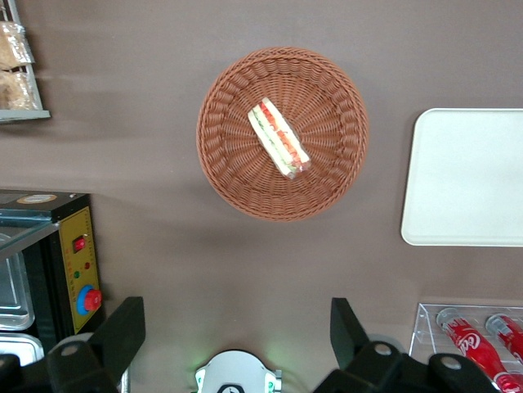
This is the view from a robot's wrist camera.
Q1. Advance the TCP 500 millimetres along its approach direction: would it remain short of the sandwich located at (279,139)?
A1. No.

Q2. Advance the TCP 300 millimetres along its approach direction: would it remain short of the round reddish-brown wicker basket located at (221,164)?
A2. Yes.

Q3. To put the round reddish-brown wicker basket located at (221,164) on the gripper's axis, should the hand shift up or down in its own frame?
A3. Up.

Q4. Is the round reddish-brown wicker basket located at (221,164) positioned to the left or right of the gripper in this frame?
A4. left

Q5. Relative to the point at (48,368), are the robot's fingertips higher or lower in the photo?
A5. Higher.

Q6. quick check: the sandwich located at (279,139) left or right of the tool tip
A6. right

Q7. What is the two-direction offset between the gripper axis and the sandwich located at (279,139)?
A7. 39 millimetres right and 91 millimetres up.

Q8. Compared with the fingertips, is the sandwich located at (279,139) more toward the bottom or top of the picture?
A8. Top.

